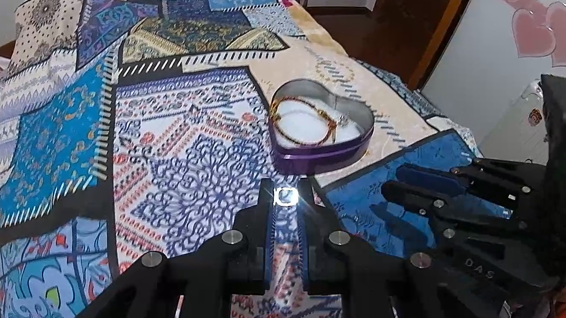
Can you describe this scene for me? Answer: A colourful patchwork-style cloth covers a wide, soft-looking surface that looks like a bed. An open heart-shaped tin with a beaded bracelet in it sits on the cloth, and black gripper parts reach in from the bottom and right. Behind are a brown wooden surface and a pale surface with pink hearts on it.
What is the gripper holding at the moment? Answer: Nothing that can be seen.
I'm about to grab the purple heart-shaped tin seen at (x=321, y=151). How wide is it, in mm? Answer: 95 millimeters.
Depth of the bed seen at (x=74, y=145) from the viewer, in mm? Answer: 193 millimeters.
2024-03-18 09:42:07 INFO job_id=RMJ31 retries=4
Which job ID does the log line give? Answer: The job ID in the log line is RMJ31.
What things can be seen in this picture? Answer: There is a patterned patchwork cloth, an open heart-shaped tin, a beaded bracelet, black gripper parts, a brown wooden surface and some pink heart decorations.
